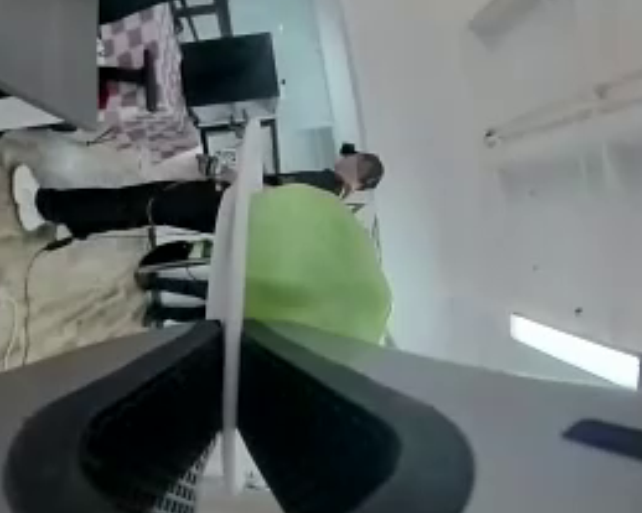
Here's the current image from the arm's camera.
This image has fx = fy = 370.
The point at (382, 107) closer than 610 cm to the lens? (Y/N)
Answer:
Y
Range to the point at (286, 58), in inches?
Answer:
143.8 in
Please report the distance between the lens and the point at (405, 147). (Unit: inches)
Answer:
141.9 in
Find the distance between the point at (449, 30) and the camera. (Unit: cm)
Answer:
335.7 cm
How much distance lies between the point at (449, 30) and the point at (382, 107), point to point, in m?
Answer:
1.112 m
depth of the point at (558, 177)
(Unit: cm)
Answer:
288.9 cm
